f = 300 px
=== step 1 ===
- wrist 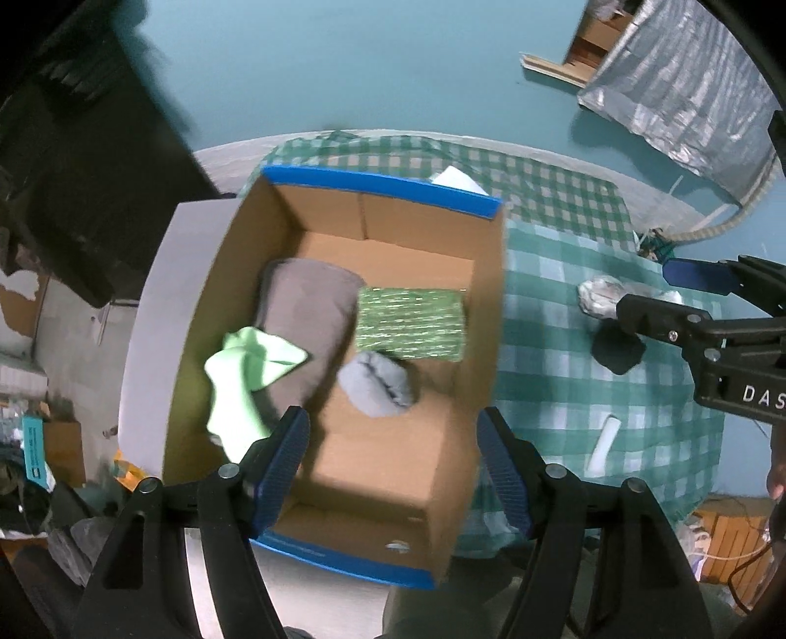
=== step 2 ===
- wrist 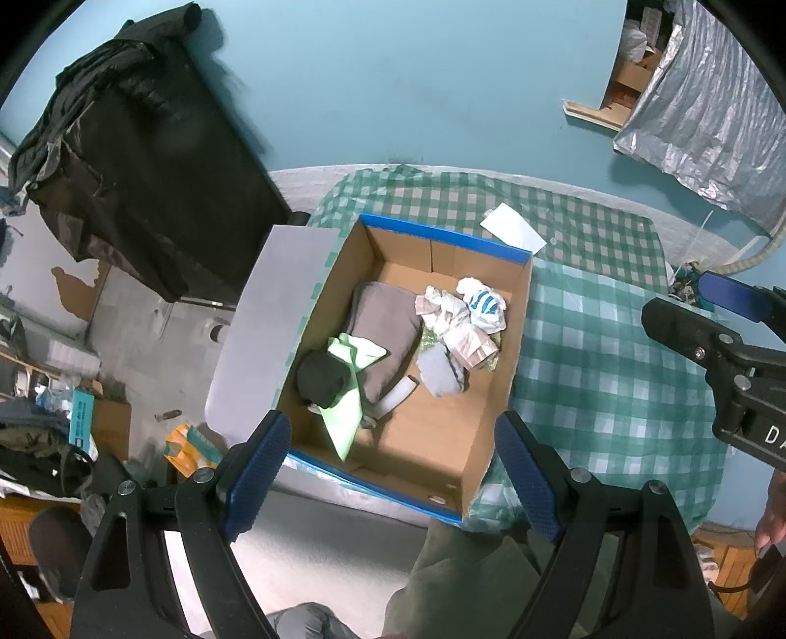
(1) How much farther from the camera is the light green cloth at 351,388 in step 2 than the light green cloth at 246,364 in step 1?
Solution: 115 mm.
